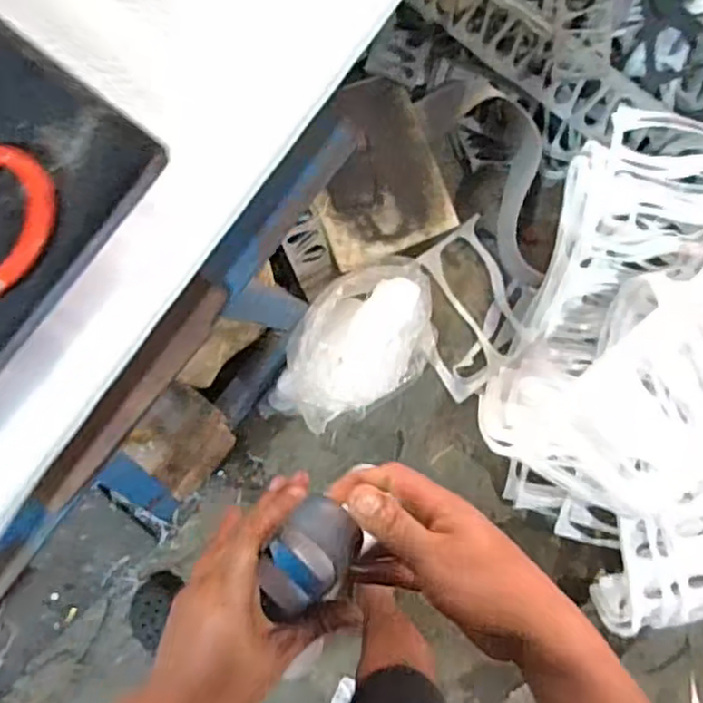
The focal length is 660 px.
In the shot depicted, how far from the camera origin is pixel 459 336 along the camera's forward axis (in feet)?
4.076

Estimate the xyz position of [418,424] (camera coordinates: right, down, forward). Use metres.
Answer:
(0.126, 0.136, 1.239)

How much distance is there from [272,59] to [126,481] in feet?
2.821

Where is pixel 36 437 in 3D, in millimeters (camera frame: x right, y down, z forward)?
(-188, 52, 395)

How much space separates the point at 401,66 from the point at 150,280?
3.239 ft

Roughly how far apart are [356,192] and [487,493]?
614 mm

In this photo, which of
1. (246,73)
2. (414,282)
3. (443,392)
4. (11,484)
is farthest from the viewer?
(443,392)

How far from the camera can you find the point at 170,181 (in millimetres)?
417

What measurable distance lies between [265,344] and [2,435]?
761mm

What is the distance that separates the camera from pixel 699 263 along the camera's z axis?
1.168 metres

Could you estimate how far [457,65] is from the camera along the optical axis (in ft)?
4.056

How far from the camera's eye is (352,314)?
110.0 centimetres

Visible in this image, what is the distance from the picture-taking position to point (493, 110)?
1207 millimetres

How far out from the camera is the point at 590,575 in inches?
48.39

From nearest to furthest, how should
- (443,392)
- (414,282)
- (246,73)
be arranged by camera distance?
1. (246,73)
2. (414,282)
3. (443,392)

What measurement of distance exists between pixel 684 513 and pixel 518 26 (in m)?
0.918

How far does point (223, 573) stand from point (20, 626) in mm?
934

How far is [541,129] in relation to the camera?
123.5 cm

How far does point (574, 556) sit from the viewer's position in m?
1.226

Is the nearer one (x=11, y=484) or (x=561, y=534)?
(x=11, y=484)

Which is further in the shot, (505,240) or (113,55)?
(505,240)

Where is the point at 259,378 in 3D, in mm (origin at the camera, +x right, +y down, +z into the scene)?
(-161, 48, 1162)

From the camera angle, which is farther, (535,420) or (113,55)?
(535,420)
